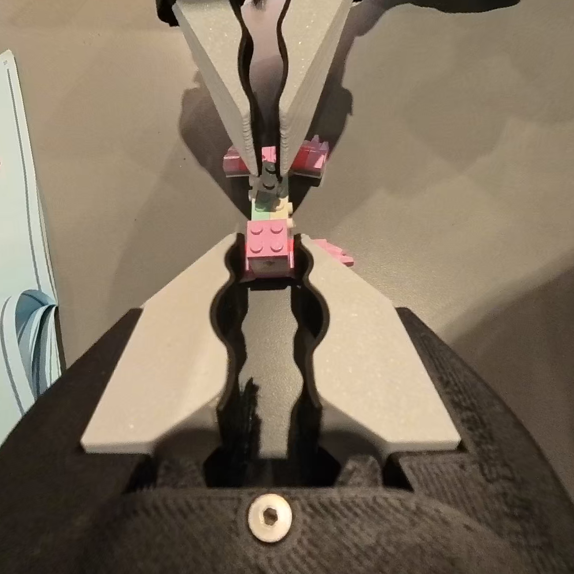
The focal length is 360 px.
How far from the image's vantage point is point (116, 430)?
6.5 cm

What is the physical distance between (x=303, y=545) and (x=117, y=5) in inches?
12.95

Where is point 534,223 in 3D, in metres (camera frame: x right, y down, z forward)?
(0.112, -0.029, 0.165)

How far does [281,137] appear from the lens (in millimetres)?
134

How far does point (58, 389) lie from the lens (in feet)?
0.235

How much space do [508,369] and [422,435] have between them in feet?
0.328

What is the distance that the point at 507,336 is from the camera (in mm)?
149

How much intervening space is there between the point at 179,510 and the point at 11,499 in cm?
2.8

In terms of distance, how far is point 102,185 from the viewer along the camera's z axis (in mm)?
189

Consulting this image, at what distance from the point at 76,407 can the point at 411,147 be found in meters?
0.183

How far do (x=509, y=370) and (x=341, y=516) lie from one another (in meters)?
0.122

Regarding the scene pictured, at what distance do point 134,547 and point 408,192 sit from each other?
17.0 centimetres

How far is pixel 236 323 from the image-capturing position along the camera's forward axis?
0.518 feet

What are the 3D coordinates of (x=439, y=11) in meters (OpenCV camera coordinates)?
(0.093, -0.169, 0.216)

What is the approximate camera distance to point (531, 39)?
7.98 inches

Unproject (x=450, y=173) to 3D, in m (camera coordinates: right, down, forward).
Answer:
(0.080, -0.056, 0.177)

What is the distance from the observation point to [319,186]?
0.180m

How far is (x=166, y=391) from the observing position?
7.3 cm
